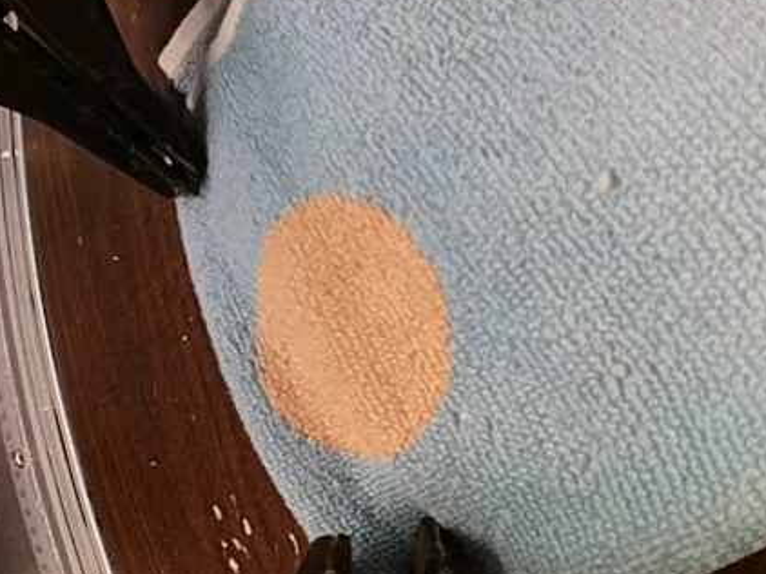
If I'm the end effector, what's the offset to the spotted blue towel at (567, 227) from my fingertips in meters?
=> 0.021 to the right / 0.059 up / 0.004 forward
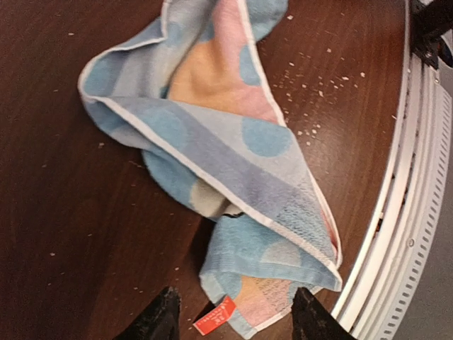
If I'm the end effector, what's the offset to the red tag at (221, 314) from my fingertips in meters?
=> 0.012 to the left / 0.106 down / 0.061 forward
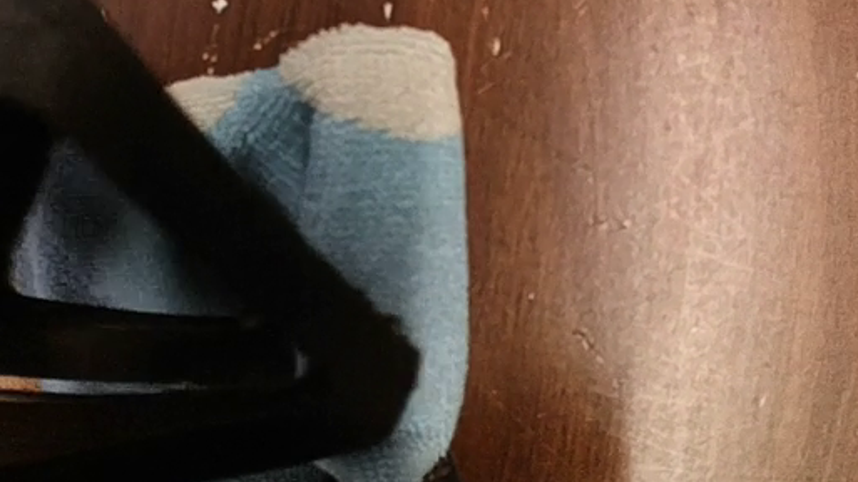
If I'm the end effector, what's the offset to the spotted blue towel at (347, 131) from my fingertips in meters?
=> 0.008 to the left / 0.054 up / 0.028 forward
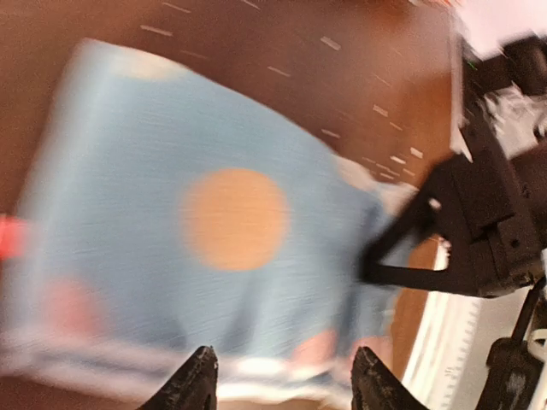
If I'm the end effector, what's the offset to the spotted blue towel at (197, 222) from my fingertips in meters?
=> 0.038 to the left / 0.032 up / 0.047 forward
